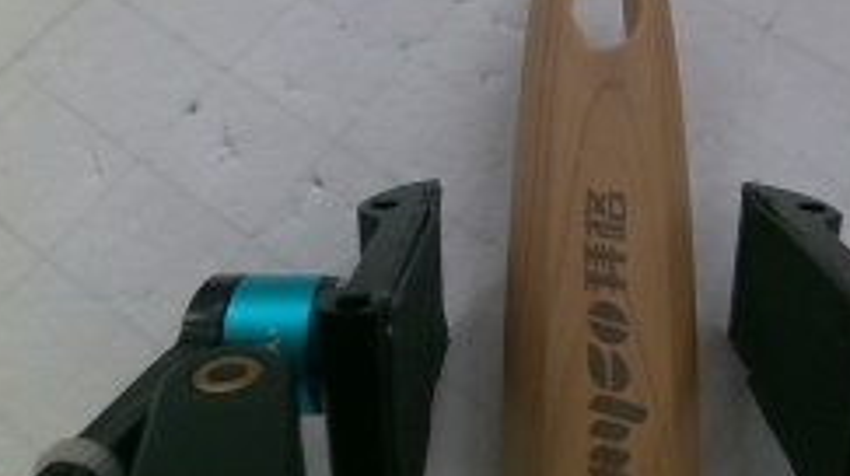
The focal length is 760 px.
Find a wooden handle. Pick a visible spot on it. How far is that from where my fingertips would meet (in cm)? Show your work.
Where the fingertips would meet: at (582, 256), depth ≈ 11.4 cm
Wooden handle: at (603, 334), depth ≈ 8.7 cm
Forward = object depth - fingertip depth = 8.7 - 11.4 = -2.7 cm
Right of the fingertips ≈ 0.0 cm
Down from the fingertips ≈ 0.7 cm
Straight-line distance = √(forward² + right² + down²) = √((-2.7)² + 0.0² + 0.7²) = 2.8 cm
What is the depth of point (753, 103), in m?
0.12
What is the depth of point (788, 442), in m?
0.09
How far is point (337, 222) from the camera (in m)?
0.12
